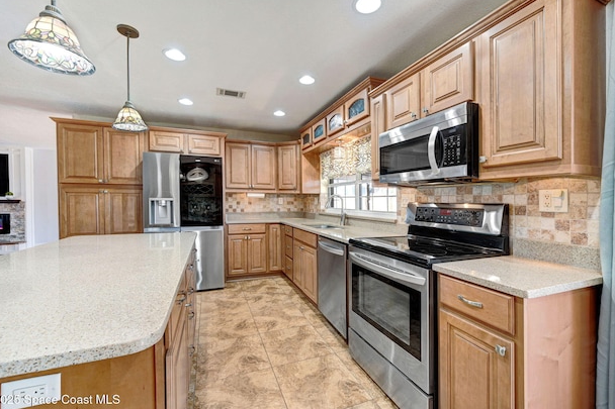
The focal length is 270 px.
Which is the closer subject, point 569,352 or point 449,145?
point 569,352

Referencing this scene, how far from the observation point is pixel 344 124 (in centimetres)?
287

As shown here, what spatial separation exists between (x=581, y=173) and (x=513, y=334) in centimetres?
75

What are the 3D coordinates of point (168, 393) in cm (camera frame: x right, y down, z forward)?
(-42, 57, 82)

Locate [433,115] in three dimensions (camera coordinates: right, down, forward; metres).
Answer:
(0.79, -0.56, 1.73)

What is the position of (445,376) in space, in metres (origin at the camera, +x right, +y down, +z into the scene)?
(0.68, 0.85, 1.35)

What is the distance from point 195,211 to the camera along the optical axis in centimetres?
365

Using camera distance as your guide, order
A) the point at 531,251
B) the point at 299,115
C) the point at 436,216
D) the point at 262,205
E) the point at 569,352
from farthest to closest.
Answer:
the point at 262,205 > the point at 299,115 > the point at 436,216 > the point at 531,251 > the point at 569,352

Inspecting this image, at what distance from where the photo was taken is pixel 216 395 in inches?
67.7

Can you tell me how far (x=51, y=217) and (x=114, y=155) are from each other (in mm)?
4501

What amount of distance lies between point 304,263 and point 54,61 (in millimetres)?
2671

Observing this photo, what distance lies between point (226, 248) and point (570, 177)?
369 cm

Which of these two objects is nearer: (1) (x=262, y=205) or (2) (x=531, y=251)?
(2) (x=531, y=251)

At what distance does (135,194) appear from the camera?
3.54 m

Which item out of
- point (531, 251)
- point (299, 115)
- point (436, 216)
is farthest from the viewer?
point (299, 115)

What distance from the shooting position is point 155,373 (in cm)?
74

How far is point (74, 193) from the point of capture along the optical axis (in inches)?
131

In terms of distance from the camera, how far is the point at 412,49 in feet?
7.14

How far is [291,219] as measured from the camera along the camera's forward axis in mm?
4472

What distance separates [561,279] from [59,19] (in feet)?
7.91

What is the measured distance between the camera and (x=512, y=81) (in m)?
1.35

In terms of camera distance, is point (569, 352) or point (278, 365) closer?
point (569, 352)

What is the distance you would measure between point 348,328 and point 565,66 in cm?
208
